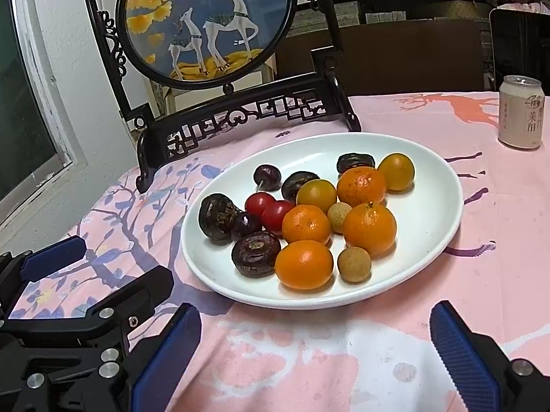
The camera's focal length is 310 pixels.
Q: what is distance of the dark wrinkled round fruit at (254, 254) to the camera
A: About 23.0 centimeters from the camera.
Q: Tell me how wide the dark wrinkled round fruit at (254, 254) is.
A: 3.9 centimeters wide.
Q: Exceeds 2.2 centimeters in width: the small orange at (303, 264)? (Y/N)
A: Y.
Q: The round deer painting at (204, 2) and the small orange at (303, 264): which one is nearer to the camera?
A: Should be the small orange.
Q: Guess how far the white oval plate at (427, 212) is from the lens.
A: Around 25.7 centimeters.
